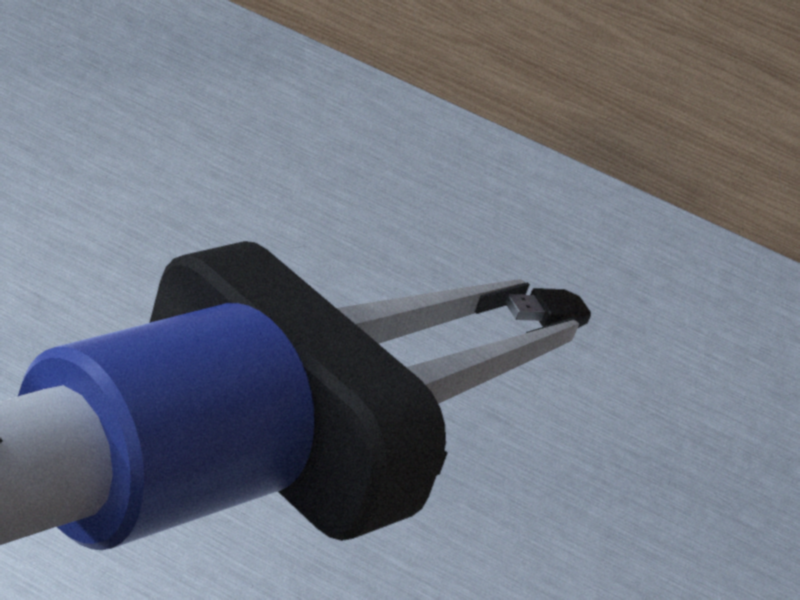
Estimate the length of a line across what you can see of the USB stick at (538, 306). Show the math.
Actual size ~ 3.4 cm
Endpoints: (506, 305), (588, 309)
Size in the image = sqrt((588 - 506)**2 + (309 - 305)**2) = 82 px
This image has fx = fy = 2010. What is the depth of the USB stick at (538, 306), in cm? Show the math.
Distance from the camera = focal length * actual size / size in the image = 2010 * 3.4 / 82 = 83.3 cm
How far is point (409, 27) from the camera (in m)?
1.96
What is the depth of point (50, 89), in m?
1.15
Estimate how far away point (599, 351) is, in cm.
106.2
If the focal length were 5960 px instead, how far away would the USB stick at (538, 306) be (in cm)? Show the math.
Distance from the camera = focal length * actual size / size in the image = 5960 * 3.4 / 82 = 247.1 cm
